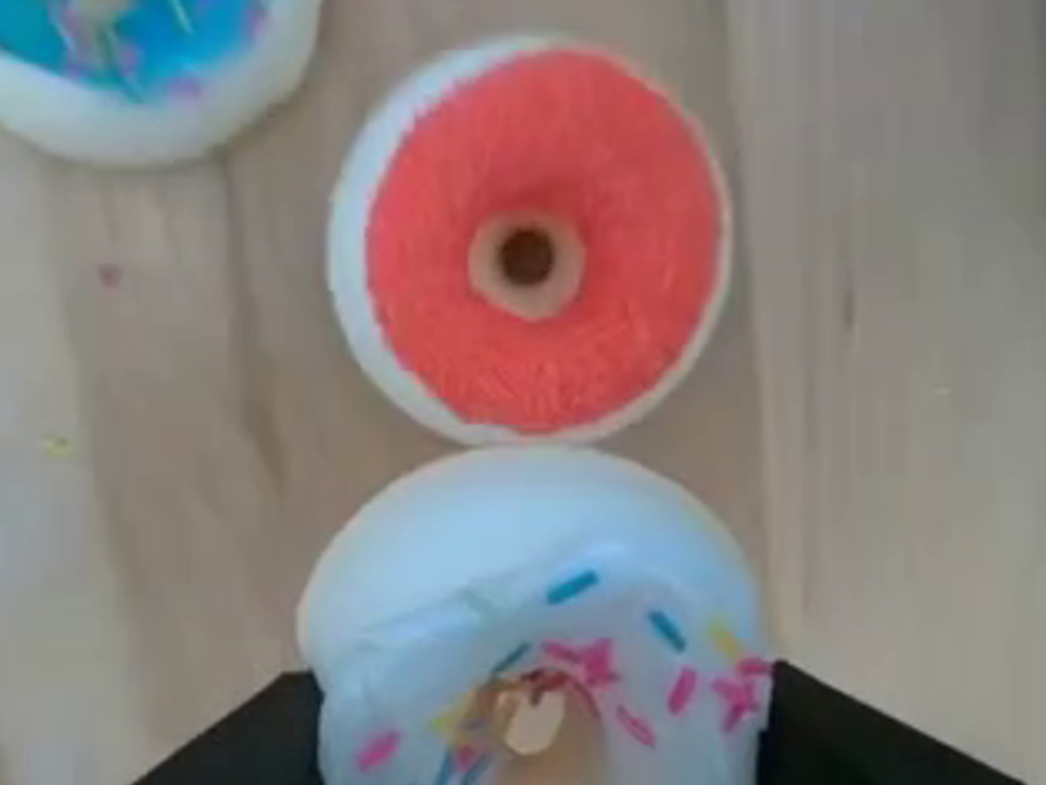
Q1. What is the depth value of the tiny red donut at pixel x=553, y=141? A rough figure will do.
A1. 13cm

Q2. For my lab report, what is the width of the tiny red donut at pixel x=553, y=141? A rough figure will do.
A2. 4cm

